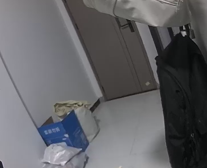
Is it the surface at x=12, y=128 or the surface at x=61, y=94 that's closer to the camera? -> The surface at x=12, y=128
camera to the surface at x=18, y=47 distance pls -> About 154 cm
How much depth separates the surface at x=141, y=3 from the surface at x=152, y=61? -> About 206 cm
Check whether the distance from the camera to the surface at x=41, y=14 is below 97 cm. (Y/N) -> N
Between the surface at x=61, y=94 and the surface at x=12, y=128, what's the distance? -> About 81 cm
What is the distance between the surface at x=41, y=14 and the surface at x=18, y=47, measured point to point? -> About 72 cm
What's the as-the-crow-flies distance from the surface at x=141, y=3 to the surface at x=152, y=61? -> About 215 cm
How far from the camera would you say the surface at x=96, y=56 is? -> About 262 cm
